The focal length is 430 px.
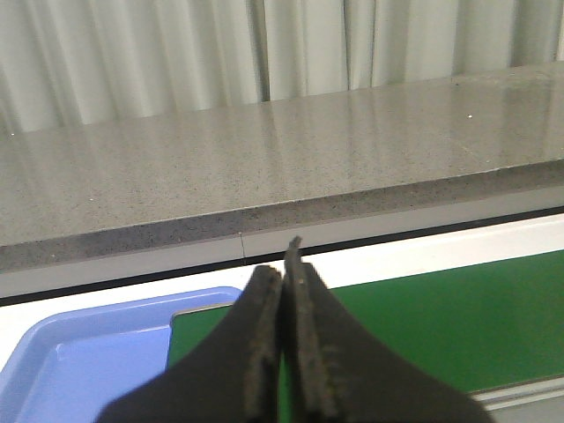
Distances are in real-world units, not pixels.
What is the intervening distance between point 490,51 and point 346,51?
1.388 feet

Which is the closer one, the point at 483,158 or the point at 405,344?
the point at 405,344

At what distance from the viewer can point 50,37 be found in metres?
1.06

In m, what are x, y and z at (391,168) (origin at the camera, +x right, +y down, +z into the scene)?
(0.169, -0.036, 0.670)

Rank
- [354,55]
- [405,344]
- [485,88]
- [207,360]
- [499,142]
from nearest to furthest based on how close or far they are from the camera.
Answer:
1. [207,360]
2. [405,344]
3. [499,142]
4. [485,88]
5. [354,55]

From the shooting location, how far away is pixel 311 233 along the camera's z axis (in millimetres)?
632

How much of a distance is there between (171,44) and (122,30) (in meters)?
0.12

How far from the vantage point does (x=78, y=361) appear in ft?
1.63

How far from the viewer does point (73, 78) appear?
1.10m

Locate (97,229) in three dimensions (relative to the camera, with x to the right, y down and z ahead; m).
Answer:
(-0.247, 0.050, 0.580)

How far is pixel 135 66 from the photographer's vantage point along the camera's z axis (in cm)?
110.9

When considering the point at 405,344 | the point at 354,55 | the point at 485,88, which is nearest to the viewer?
the point at 405,344

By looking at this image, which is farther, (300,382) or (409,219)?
(409,219)

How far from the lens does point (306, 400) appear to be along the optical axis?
68 millimetres

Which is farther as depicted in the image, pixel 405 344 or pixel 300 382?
pixel 405 344

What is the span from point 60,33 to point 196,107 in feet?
1.18

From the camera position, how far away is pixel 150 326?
52.9cm

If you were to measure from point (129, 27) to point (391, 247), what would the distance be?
2.759 feet

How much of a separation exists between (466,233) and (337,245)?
0.19 meters

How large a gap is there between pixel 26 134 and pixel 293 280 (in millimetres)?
1222

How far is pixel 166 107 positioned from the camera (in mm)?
1199

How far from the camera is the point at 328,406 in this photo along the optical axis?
0.206 ft

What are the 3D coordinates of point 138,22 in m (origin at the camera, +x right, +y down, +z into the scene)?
(-0.357, -0.420, 1.080)
